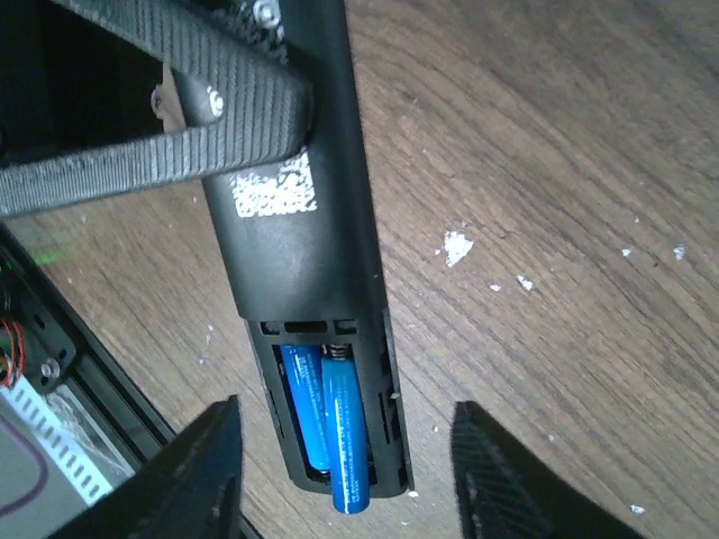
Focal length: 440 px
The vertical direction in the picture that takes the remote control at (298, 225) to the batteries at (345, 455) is down.
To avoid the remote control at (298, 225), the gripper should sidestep right.
